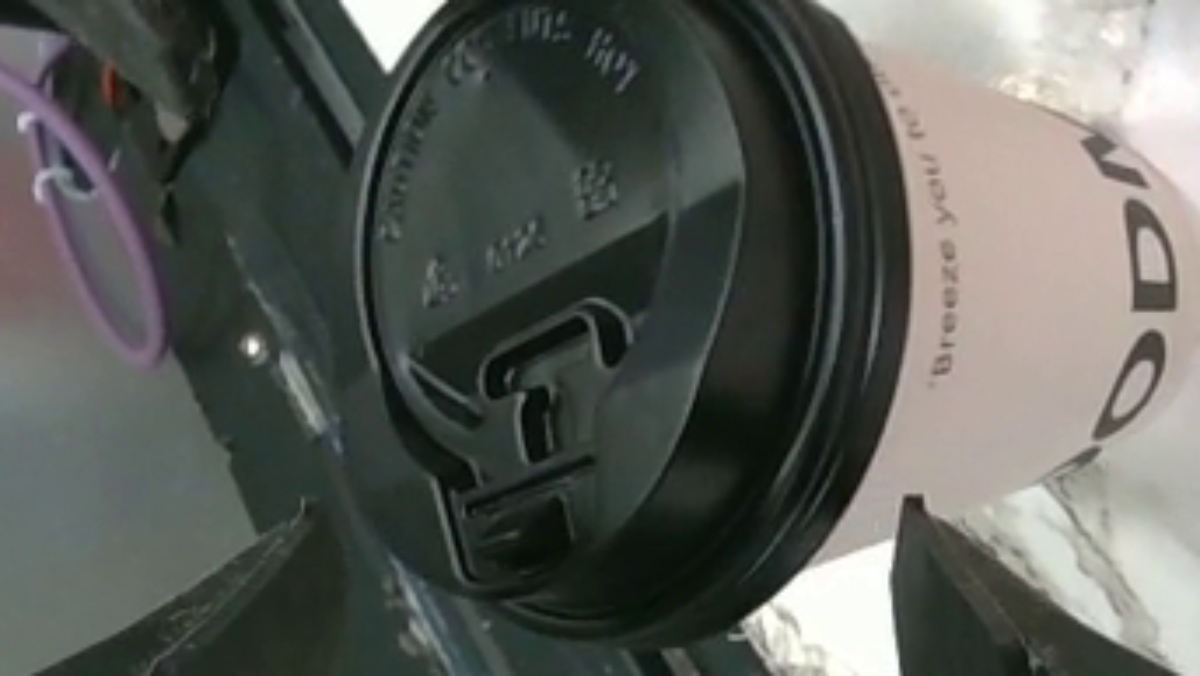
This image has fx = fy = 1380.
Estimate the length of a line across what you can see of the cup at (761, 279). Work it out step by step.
Physical span ≈ 7.3 cm
Endpoints: (587, 636), (872, 54)
Span in pixels = √((872 − 587)² + (636 − 54)²) = 648 px
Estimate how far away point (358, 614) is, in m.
0.42
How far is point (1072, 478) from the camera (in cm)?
25.0
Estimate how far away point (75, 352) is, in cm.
58.7
